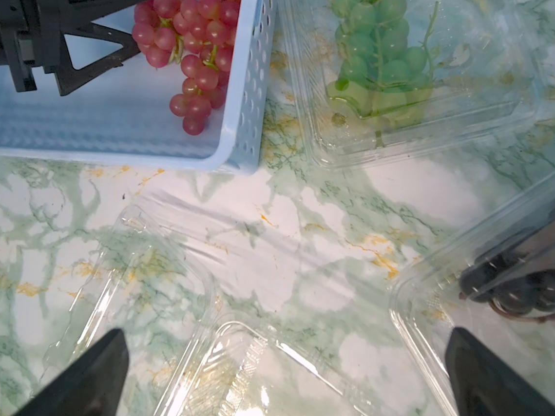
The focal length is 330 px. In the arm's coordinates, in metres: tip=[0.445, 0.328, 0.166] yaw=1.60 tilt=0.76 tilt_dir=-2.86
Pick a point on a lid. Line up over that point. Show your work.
Lid: pixel (147, 292)
Going straight down, the gripper lands at: (326, 293)
Offset right in the image ≈ -0.146 m
Offset up in the image ≈ -0.005 m
Image right, in the arm's axes = (cos(yaw), sin(yaw)) = (cos(1.60), sin(1.60)) = (-0.029, 1.000)
Image up, in the arm's axes = (-sin(yaw), cos(yaw)) = (-1.000, -0.029)
Move = offset right × image right + offset up × image up = -0.146 × (-0.029, 1.000) + (-0.005) × (-1.000, -0.029) = (0.009, -0.146) m
New position = tip + move = (0.445, 0.328) + (0.009, -0.146) = (0.454, 0.182) m
Distance to move = √(0.009² + (-0.146)²) = 0.146 m
Already lined up (within 0.02 m)? 0.146 ≥ 0.02, so no
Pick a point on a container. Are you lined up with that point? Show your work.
Container: pixel (388, 101)
Going straight down, the gripper lands at: (326, 293)
Offset right in the image ≈ 0.049 m
Offset up in the image ≈ 0.122 m
Image right, in the arm's axes = (cos(yaw), sin(yaw)) = (cos(1.60), sin(1.60)) = (-0.029, 1.000)
Image up, in the arm's axes = (-sin(yaw), cos(yaw)) = (-1.000, -0.029)
Move = offset right × image right + offset up × image up = 0.049 × (-0.029, 1.000) + 0.122 × (-1.000, -0.029) = (-0.123, 0.045) m
New position = tip + move = (0.445, 0.328) + (-0.123, 0.045) = (0.322, 0.373) m
Distance to move = √((-0.123)² + 0.045²) = 0.131 m
Lined up (within 0.02 m)? 0.131 ≥ 0.02, so no
